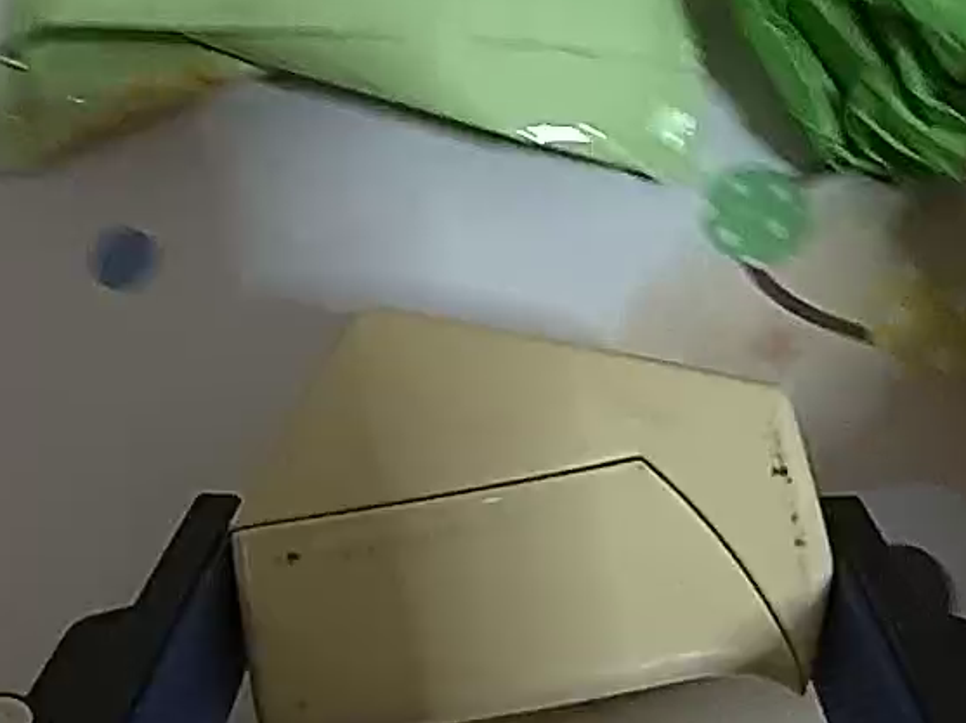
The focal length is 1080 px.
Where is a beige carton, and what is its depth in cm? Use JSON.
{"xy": [519, 569], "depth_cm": 10.1}
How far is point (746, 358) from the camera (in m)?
0.15
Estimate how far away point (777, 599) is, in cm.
10.0
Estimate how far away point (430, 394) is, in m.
0.11
